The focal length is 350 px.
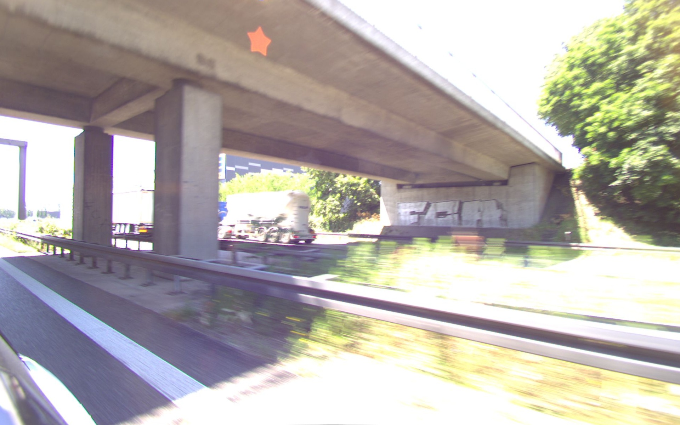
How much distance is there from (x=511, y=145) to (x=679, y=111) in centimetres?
936

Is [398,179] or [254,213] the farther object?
[398,179]

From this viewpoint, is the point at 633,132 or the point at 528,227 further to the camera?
the point at 528,227

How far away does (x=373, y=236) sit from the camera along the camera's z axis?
2668 cm

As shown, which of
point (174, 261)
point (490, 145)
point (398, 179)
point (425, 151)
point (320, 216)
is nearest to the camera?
point (174, 261)

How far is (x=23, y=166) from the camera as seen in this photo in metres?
25.8

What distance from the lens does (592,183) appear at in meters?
24.4

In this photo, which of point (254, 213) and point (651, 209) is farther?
point (651, 209)

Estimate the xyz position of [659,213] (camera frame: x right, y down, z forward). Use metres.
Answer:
(20.18, 0.14, 21.92)

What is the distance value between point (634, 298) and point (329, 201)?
21.1m

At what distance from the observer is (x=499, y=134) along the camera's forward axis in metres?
18.1

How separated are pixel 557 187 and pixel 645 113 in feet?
32.1

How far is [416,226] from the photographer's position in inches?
1249

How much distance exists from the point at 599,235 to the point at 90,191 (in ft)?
90.6

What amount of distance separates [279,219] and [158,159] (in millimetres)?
4729

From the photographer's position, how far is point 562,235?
22363 millimetres

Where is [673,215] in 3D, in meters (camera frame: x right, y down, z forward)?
(19.93, 0.22, 20.78)

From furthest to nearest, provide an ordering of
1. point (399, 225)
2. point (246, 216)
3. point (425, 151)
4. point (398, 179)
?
point (399, 225), point (398, 179), point (425, 151), point (246, 216)

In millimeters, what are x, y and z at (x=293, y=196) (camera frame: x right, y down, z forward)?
(-2808, -981, 24260)

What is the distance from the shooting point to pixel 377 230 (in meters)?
32.5

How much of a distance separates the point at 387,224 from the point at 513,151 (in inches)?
554

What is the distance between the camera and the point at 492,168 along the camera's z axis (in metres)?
23.8

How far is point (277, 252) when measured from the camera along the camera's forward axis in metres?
7.97
